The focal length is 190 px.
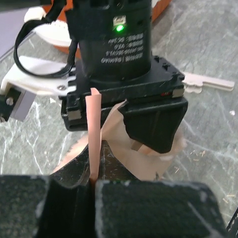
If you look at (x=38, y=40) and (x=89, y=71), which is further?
(x=38, y=40)

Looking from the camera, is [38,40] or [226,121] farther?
[38,40]

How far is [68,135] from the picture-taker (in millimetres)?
407

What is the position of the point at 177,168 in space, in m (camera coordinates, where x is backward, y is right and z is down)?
(-0.331, 0.098, 0.083)

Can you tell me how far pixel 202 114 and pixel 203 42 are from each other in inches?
8.02

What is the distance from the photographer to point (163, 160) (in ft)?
0.713

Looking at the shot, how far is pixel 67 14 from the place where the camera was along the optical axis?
0.130m

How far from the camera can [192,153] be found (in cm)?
33.8

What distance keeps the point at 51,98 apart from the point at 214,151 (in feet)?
1.209

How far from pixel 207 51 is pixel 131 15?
15.58 inches

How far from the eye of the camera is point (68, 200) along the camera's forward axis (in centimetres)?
4.6

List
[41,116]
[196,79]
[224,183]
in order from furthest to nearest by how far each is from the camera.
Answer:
[41,116] → [196,79] → [224,183]

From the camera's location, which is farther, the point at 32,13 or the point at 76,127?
the point at 32,13

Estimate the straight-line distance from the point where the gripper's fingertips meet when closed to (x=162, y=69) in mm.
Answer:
76

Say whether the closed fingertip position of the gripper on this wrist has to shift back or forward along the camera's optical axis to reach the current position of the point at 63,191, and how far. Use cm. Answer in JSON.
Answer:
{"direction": "back", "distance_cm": 10.8}

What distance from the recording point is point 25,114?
0.551ft

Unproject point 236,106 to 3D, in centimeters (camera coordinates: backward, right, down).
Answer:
(-36.8, 21.7, -2.3)

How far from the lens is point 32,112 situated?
460 mm

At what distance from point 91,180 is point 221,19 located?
0.572m

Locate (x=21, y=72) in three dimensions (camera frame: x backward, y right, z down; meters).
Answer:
(-0.151, -0.078, -0.037)

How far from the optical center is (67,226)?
0.172 ft

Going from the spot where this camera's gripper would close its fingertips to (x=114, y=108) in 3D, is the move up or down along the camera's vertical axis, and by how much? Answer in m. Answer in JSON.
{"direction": "up", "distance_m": 0.026}

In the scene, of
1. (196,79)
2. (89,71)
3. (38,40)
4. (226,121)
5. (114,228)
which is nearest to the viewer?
(114,228)

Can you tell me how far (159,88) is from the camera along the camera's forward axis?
144 mm

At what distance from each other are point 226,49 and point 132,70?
15.68 inches

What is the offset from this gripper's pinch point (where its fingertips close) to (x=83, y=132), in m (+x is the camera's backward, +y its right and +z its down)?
(-0.255, -0.061, 0.009)

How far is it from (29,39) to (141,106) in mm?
630
